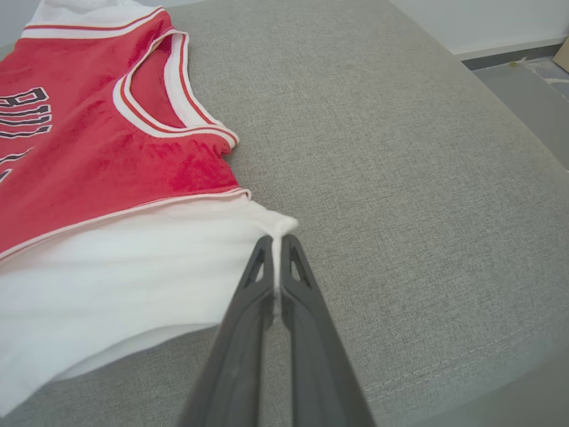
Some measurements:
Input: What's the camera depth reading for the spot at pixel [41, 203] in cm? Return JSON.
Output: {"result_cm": 18.7}
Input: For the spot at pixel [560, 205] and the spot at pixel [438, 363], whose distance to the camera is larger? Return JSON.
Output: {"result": "spot at pixel [560, 205]"}
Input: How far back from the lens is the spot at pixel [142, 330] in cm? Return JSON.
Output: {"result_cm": 14.2}
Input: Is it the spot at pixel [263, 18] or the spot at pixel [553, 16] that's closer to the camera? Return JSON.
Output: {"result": "spot at pixel [263, 18]"}
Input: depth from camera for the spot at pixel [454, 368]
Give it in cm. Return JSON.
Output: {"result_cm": 16.3}
